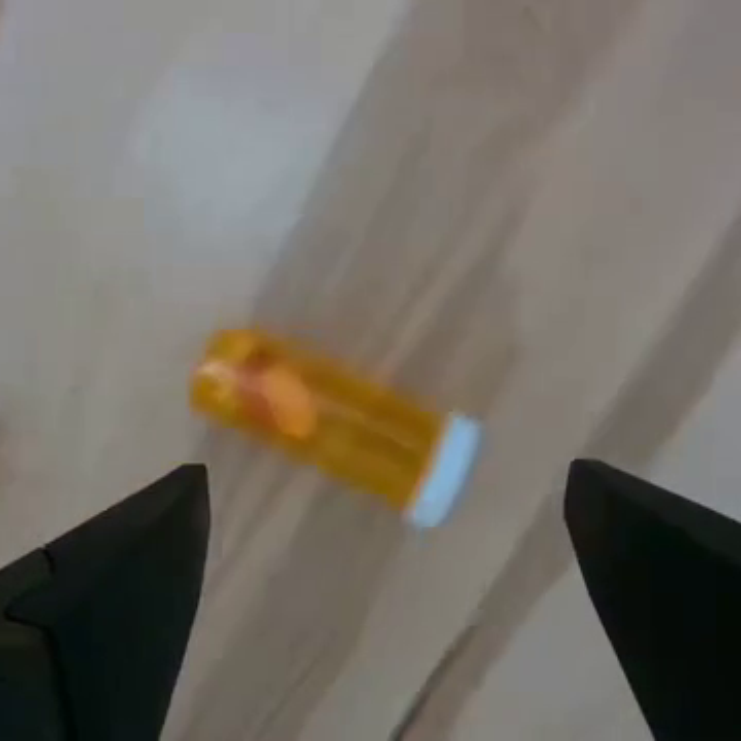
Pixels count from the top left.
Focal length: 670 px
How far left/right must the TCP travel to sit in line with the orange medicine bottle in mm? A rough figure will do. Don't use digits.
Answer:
Left: nine millimetres.
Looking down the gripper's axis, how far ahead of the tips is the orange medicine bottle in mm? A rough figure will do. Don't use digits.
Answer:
Forty-five millimetres.
